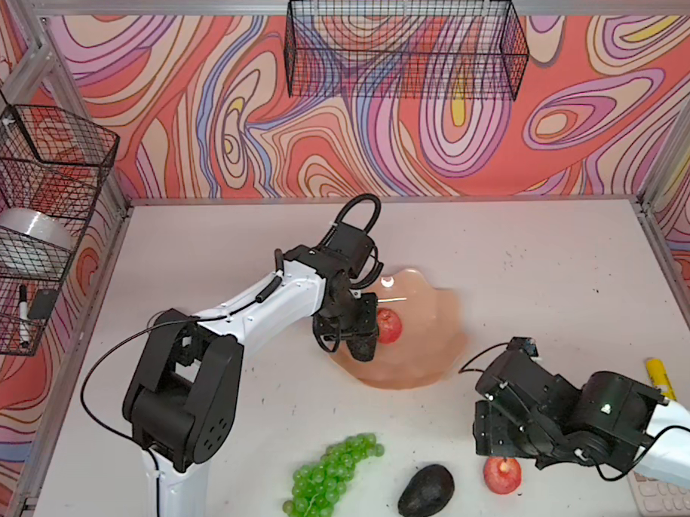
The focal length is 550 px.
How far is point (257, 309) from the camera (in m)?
0.584
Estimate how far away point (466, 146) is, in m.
1.181
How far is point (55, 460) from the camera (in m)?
0.876
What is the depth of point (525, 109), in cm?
112.0
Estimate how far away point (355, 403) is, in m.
0.924
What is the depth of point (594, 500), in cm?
83.6
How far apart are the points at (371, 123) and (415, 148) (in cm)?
11.5
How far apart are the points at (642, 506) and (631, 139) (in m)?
0.733
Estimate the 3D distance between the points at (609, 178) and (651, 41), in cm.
33.8
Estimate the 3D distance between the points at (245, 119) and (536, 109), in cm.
59.1
